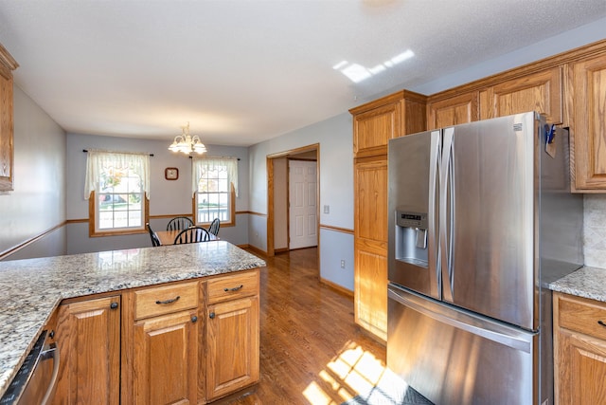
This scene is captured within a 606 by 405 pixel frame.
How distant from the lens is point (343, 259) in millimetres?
3928

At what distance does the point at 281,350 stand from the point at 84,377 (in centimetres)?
145

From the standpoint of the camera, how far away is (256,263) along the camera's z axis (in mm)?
1918

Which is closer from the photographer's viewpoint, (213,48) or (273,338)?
(213,48)

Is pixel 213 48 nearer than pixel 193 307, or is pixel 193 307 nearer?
pixel 193 307

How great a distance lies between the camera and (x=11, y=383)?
876mm

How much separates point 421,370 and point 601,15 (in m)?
2.49

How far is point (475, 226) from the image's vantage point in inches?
64.9

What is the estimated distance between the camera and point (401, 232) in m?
2.16

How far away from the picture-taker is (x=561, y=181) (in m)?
1.66

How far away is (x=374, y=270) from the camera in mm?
2652

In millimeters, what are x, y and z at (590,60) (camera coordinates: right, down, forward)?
(1592, -787, 1615)

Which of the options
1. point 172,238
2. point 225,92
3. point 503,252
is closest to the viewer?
point 503,252

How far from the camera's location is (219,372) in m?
1.80

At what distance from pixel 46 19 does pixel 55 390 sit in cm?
204

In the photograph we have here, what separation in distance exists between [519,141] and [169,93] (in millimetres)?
3083

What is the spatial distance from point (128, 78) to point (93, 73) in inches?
10.5

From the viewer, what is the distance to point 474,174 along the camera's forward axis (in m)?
1.65

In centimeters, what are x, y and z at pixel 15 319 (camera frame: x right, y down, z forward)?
(-112, 45, 113)

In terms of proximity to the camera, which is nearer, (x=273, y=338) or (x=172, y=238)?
(x=273, y=338)

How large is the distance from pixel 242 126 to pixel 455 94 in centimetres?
322

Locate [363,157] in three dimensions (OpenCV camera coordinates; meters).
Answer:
(0.57, -0.42, 2.77)

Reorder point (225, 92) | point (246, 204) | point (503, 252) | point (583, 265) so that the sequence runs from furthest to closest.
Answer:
point (246, 204)
point (225, 92)
point (583, 265)
point (503, 252)
